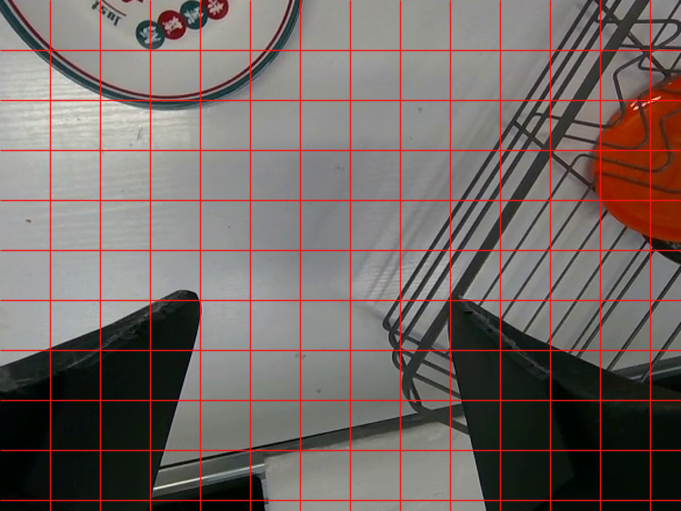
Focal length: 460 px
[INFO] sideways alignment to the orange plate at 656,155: 263 mm to the right
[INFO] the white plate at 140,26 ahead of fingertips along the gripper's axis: 202 mm
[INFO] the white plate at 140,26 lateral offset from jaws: 118 mm to the left
